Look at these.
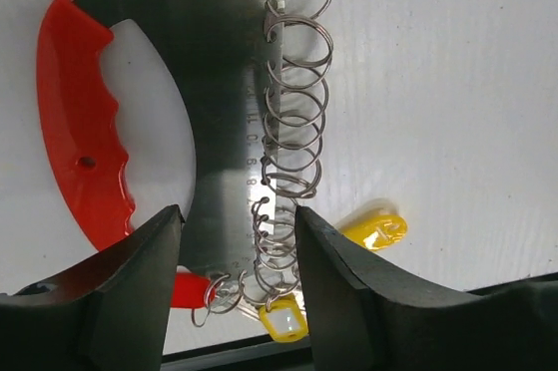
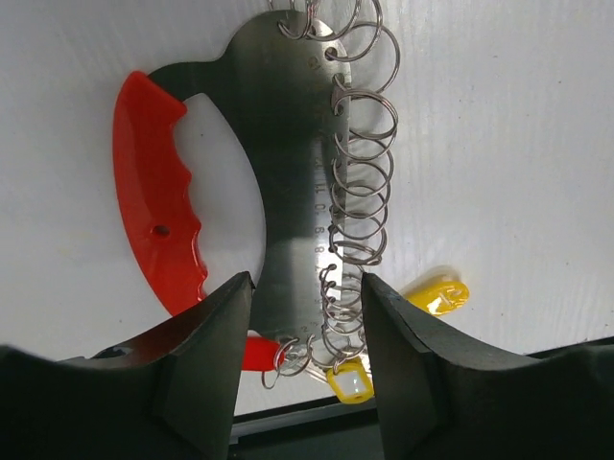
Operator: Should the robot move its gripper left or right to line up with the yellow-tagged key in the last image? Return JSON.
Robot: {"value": "right"}
